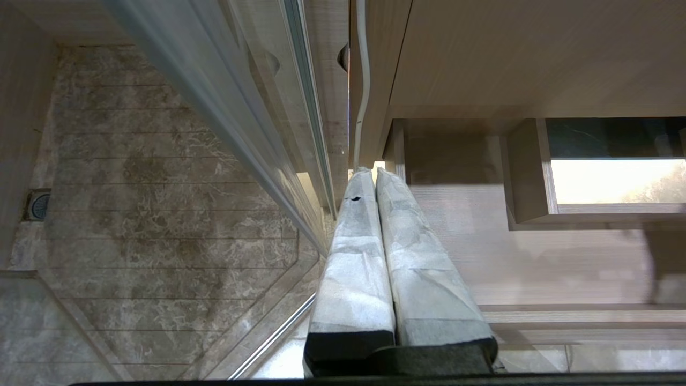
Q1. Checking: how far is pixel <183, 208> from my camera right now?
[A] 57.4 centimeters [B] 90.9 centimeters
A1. [B] 90.9 centimeters

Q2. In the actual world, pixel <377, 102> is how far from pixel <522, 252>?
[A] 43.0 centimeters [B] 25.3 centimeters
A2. [A] 43.0 centimeters

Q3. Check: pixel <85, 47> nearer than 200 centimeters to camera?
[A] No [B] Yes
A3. [B] Yes

